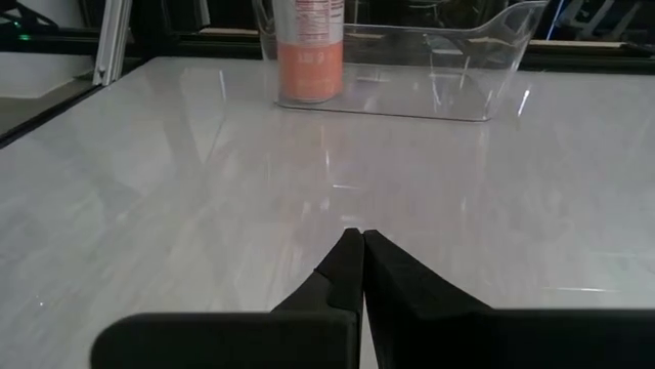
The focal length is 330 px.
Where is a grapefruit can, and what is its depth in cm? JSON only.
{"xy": [308, 18], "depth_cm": 27.8}
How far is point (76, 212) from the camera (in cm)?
21.3
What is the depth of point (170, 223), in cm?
20.6
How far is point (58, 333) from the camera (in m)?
0.150
